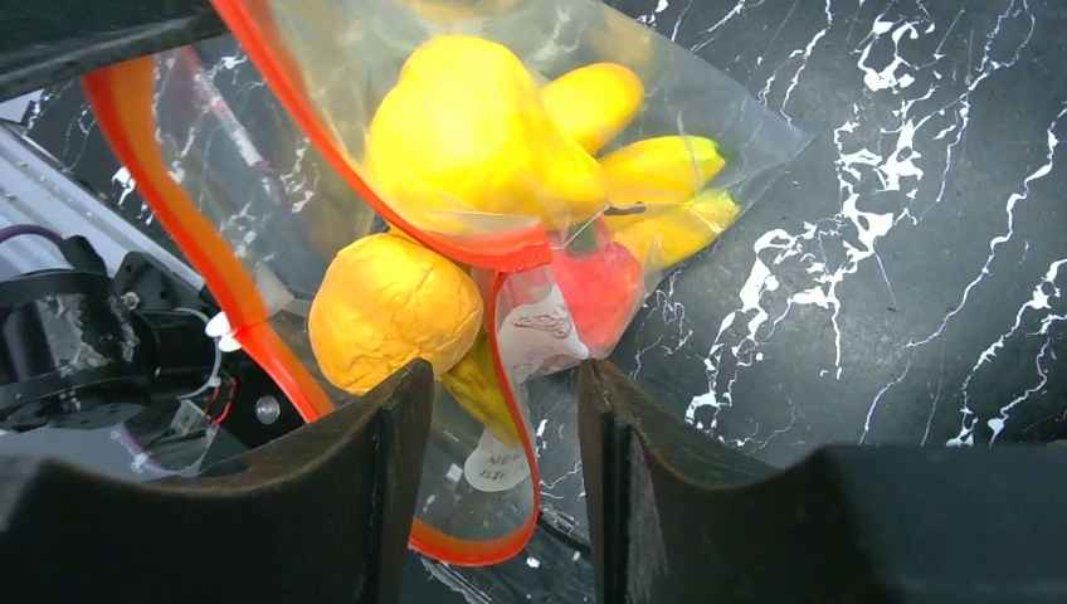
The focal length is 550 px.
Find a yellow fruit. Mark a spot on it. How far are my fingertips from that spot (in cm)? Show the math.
Where the fingertips would meet: pixel (503, 370), depth ≈ 14.9 cm
Yellow fruit: pixel (394, 313), depth ≈ 17.3 cm
Forward = object depth - fingertip depth = 17.3 - 14.9 = 2.4 cm
Right of the fingertips ≈ -3.6 cm
Down from the fingertips ≈ -1.5 cm
Distance = sqrt(forward^2 + right^2 + down^2) = sqrt(2.4^2 + (-3.6)^2 + (-1.5)^2) = 4.6 cm
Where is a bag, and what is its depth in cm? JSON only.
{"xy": [535, 154], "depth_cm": 18.1}
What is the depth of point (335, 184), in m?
0.386
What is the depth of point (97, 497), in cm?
3.8
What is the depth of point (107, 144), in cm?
44.0
